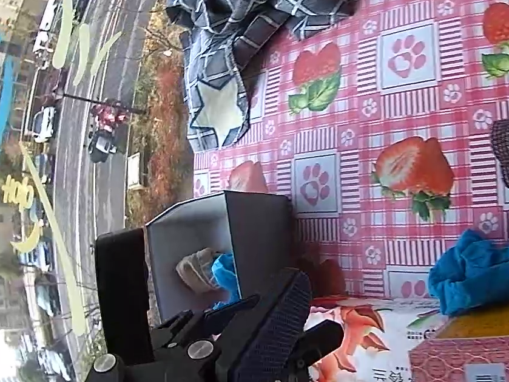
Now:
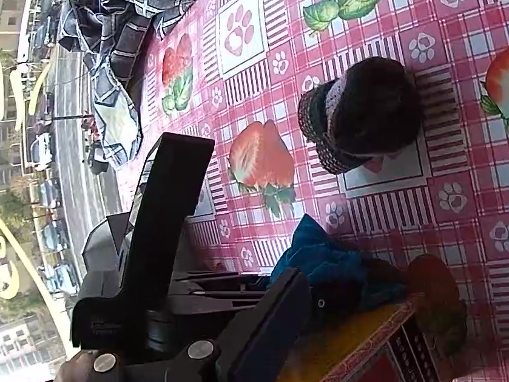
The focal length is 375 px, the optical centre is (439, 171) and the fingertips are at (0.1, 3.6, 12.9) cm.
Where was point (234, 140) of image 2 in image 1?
[385, 148]
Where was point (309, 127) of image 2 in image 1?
[506, 151]
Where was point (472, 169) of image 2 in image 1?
out of view
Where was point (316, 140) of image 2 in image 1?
[508, 162]
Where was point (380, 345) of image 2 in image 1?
out of view
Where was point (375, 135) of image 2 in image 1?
out of view
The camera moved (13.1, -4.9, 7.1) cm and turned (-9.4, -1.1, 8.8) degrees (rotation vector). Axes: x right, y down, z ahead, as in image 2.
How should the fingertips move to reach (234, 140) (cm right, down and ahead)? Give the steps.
In image 1: (385, 148)
Lens distortion: too large to triangulate
Depth by eye: about 30.4 cm
Right of the camera: about -18.7 cm
Down from the camera: about -2.8 cm
Offset = (right, down, depth) - fingertips = (-18.7, -2.8, 30.4) - (0.1, 3.6, 12.9) = (-18.8, -6.4, 17.5) cm
Between the fingers? no
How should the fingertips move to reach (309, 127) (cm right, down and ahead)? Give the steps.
In image 1: (506, 151)
Lens distortion: small
With the camera's turn undone = (506, 151) rotated by (9.4, 1.1, -8.8) degrees = (506, 77)
Parallax in x = 506 - 309 = 197 px
Pixels from centre = 506 - 439 = 67 px
Depth = (focal length * move right - pixels from centre * move ahead) / parallax = (375 * 13.1 - 67 * 7.1) / 197 = (4912.5 - 475.7) / 197 = 4436.8 / 197 = 22.5 cm
Right of the camera: about -8.2 cm
Down from the camera: about -2.8 cm
Offset = (right, down, depth) - fingertips = (-8.2, -2.8, 22.5) - (0.1, 3.6, 12.9) = (-8.3, -6.4, 9.6) cm
Between the fingers? no
